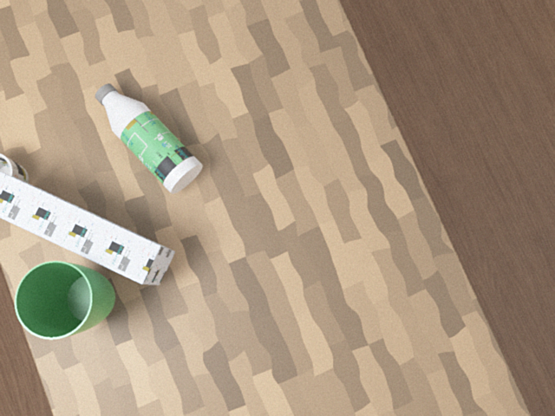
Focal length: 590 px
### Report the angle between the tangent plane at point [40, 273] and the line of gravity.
1 deg

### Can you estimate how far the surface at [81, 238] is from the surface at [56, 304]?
12.1 centimetres

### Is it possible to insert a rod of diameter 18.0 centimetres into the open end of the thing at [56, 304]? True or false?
False

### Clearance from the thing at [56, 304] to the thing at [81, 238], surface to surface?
1.1 centimetres

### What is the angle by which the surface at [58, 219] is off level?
0 deg

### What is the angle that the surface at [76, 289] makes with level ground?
0 deg

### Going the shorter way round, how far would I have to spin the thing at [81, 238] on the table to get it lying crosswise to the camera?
25 deg

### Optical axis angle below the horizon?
82 deg

